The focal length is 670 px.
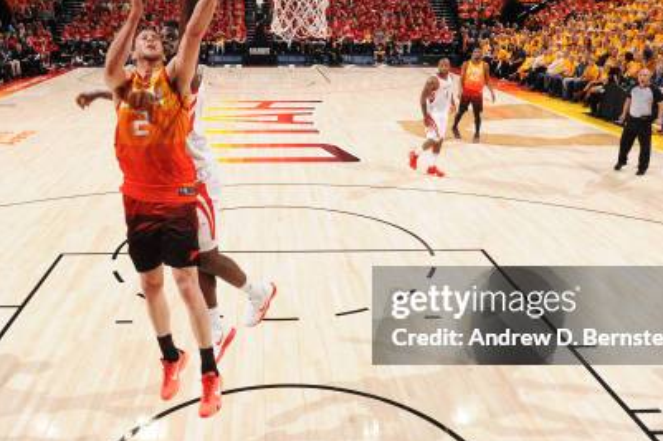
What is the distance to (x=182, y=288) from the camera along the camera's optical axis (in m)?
3.75

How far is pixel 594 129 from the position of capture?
44.0 feet

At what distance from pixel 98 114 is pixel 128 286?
9905mm

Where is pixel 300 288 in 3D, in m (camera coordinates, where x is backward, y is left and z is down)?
(-5.81, 0.28, 0.59)

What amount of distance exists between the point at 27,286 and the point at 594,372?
4.54 m

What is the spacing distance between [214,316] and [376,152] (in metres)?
6.88

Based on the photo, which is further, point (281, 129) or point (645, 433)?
point (281, 129)

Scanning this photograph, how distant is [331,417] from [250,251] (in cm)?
280

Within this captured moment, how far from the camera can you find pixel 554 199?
8.63 m

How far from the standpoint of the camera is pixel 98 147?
11220mm

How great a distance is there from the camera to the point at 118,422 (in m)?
3.87

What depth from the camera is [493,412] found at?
13.6ft

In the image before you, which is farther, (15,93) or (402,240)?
(15,93)

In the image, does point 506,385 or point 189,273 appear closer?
point 189,273

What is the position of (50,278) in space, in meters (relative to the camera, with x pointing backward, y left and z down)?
(-5.83, 2.52, 0.52)

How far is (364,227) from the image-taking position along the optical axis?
736 cm

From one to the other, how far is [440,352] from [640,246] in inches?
127

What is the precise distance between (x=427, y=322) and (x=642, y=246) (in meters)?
2.97

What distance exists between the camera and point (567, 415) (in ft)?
13.6

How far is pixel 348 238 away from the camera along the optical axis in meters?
7.02

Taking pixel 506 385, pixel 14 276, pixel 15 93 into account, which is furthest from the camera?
pixel 15 93

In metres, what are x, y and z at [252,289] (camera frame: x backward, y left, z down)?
(-4.81, 0.58, 0.50)

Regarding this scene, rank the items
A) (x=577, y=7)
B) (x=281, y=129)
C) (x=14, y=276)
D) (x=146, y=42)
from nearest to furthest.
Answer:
(x=146, y=42), (x=14, y=276), (x=281, y=129), (x=577, y=7)
